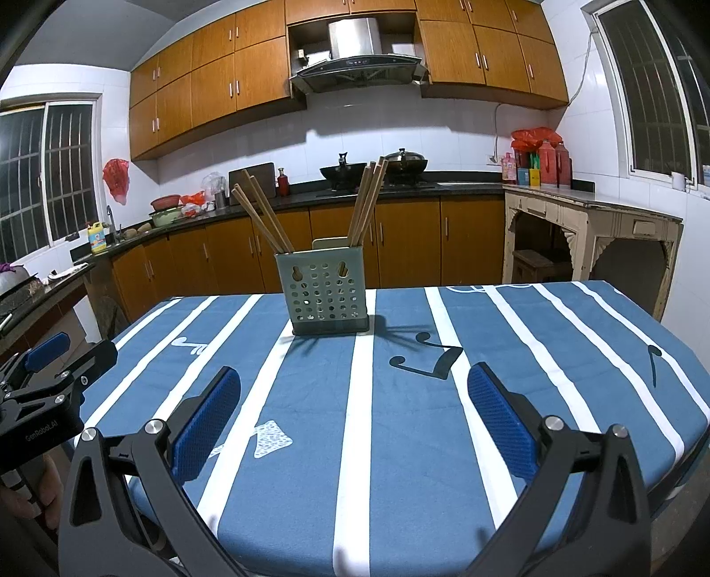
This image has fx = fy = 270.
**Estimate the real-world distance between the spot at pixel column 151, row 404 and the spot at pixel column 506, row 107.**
2579 mm

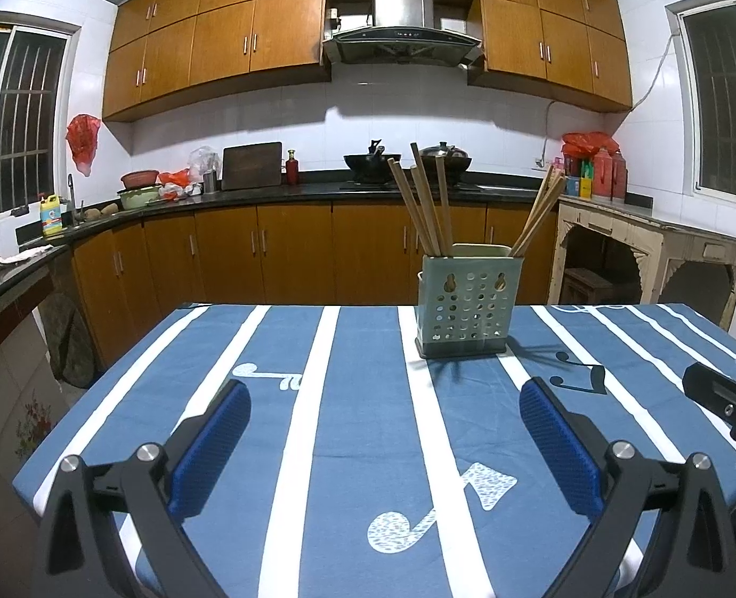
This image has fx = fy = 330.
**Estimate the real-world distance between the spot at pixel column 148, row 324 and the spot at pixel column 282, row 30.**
1859 mm

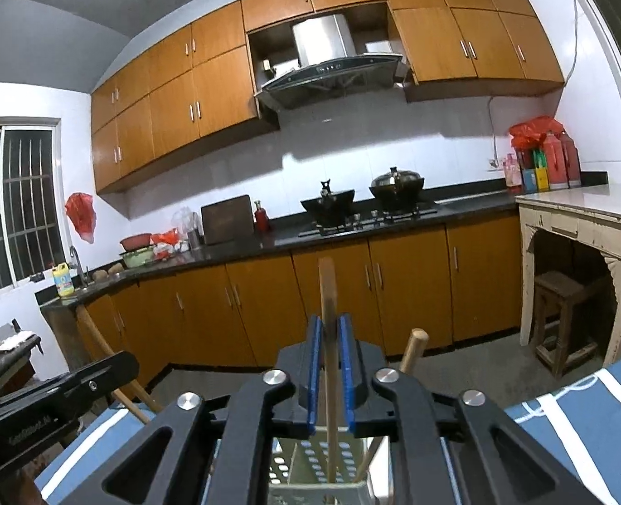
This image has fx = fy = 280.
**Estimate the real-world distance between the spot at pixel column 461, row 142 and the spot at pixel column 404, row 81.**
557 mm

